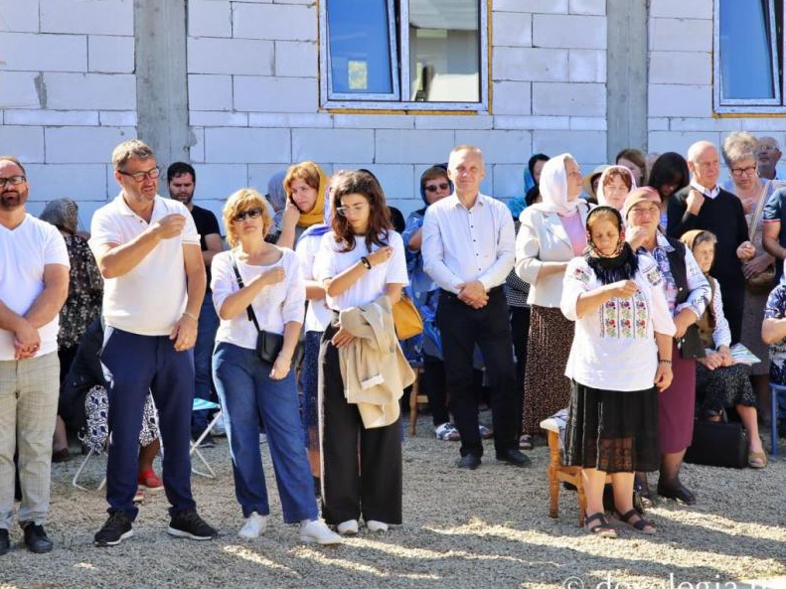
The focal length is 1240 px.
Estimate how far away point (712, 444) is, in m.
7.457
